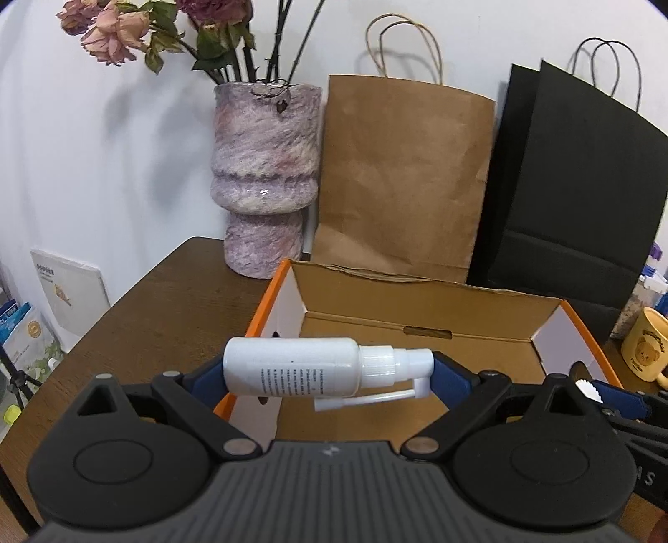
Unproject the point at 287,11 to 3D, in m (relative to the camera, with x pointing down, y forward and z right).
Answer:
(-0.243, 0.204, -0.041)

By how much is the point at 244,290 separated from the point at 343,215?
0.157 m

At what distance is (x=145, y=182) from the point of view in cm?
48.2

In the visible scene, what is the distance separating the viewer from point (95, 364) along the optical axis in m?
0.240

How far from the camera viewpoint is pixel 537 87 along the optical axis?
22.3cm

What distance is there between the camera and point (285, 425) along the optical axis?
0.230m

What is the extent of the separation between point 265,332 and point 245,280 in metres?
0.178

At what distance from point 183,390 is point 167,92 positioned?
0.510 metres

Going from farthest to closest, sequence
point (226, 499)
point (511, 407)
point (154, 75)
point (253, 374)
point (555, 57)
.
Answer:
point (154, 75)
point (555, 57)
point (253, 374)
point (511, 407)
point (226, 499)

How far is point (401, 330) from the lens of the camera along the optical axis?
339 millimetres

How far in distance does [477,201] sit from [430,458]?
13.80 inches

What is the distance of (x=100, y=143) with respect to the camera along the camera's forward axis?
1.480ft

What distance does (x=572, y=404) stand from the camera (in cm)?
6.9

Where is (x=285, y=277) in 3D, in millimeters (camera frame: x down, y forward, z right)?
(-1, 290, -44)

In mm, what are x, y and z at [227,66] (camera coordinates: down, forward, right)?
(-238, 276, -118)

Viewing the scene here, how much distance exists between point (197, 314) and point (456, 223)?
1.056 feet

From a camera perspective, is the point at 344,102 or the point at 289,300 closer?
the point at 289,300

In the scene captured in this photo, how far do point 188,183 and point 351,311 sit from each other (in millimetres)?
355

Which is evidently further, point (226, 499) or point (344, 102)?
point (344, 102)

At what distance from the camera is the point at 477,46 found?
0.289m

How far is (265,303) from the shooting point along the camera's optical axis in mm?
242

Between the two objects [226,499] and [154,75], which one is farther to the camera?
[154,75]

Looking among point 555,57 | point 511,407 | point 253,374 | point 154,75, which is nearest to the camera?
point 511,407
